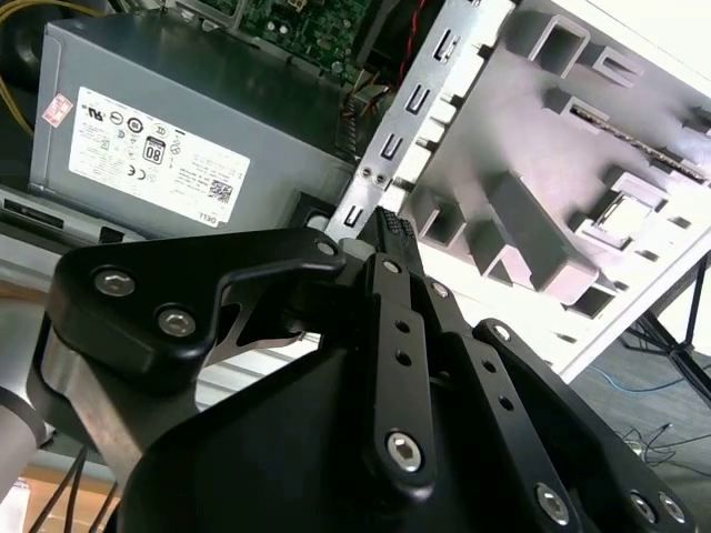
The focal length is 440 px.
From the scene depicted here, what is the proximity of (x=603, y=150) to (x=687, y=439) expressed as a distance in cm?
225.8

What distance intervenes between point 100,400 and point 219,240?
41 millimetres

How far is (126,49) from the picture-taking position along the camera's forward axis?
0.191 meters

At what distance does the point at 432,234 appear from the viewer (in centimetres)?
36.6

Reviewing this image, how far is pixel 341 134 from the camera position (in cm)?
23.6

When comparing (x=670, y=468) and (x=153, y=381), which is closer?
(x=153, y=381)

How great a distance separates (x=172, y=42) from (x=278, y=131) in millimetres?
90

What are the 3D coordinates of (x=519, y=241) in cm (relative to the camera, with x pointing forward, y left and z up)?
(31.5, -11.9, 1.6)

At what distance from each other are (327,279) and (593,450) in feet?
0.223

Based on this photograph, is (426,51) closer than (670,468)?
Yes

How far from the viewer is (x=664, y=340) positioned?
1210 millimetres

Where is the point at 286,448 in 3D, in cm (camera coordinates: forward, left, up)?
(6.4, 1.0, -2.7)

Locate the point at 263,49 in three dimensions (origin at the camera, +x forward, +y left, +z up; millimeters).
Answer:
(318, 66, 156)

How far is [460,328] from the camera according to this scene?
113 mm

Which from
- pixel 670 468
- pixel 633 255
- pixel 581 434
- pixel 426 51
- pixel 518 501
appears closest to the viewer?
pixel 518 501

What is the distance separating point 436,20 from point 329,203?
0.092 metres

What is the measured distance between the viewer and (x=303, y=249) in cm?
11.0

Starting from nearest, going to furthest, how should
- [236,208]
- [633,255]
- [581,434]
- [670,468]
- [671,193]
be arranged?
[581,434], [236,208], [671,193], [633,255], [670,468]

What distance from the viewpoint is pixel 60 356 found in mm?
76

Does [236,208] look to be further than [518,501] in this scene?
Yes

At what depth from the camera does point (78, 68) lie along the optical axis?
0.184 metres

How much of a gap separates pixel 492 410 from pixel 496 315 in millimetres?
406

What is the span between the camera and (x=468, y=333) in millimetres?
112
